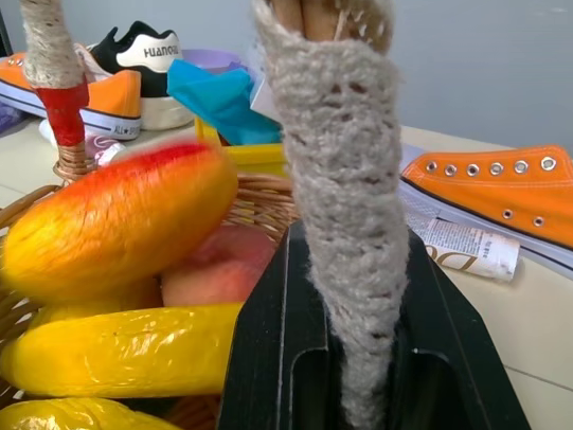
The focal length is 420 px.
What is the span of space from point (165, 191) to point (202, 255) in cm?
4.6

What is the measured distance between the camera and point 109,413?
0.14m

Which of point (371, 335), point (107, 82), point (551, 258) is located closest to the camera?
point (371, 335)

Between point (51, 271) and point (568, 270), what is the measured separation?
0.34 metres

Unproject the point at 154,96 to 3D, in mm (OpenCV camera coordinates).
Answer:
(-167, -149, 527)

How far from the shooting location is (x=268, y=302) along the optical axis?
0.07 m

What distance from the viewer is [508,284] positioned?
0.30 m

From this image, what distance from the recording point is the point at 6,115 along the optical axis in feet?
1.74

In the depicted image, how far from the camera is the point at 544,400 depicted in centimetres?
22.2

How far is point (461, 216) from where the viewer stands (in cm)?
33.8

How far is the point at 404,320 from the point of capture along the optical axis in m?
0.06

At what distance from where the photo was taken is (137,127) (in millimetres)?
517

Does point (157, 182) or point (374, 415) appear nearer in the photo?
point (374, 415)

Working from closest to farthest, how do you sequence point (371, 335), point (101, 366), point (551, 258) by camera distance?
point (371, 335)
point (101, 366)
point (551, 258)

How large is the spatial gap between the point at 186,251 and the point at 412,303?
13.7 cm

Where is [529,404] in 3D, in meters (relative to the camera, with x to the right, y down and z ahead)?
(0.131, 0.102, 0.220)

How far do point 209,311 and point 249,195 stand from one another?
100 mm

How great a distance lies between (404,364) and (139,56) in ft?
1.77

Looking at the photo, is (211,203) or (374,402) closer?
(374,402)

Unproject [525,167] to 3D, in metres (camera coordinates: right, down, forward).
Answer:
(0.183, -0.036, 0.311)

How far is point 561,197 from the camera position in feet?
0.98

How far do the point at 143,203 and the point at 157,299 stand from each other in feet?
0.18
